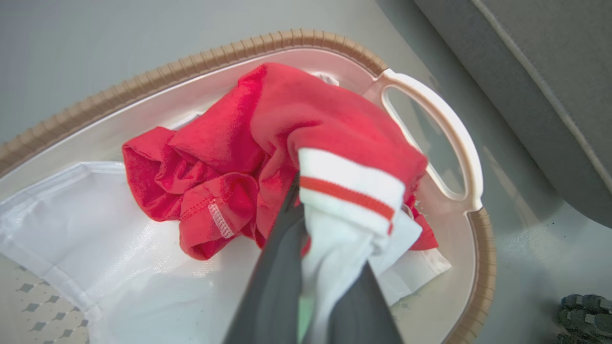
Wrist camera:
Question: How do the spot at (230, 61) and the spot at (149, 50) compare, which is closer to the camera? Reply in plain English.
Answer: The spot at (230, 61) sits closer.

Question: How do the basket at (191, 67) and the spot at (515, 46) compare, which is closer to the camera? Reply in plain English.
Answer: The basket at (191, 67) sits closer.

Question: How do the spot at (245, 180) and the spot at (67, 47) compare, which is closer to the camera? Reply in plain English.
Answer: The spot at (245, 180) sits closer.

Question: How do the spot at (461, 215) and the spot at (128, 28) compare, which is closer to the camera? Reply in plain English.
Answer: The spot at (461, 215) sits closer.

Question: What is the direct line distance between the spot at (515, 46) and the spot at (149, 50)? Give it in cm. Reply in plain English.
Answer: Estimated: 43.6 cm.

Question: What's the spatial distance between the spot at (67, 47) and the basket at (191, 67)? Give it in cm. Reply in plain English.
Answer: I'd say 26.8 cm.

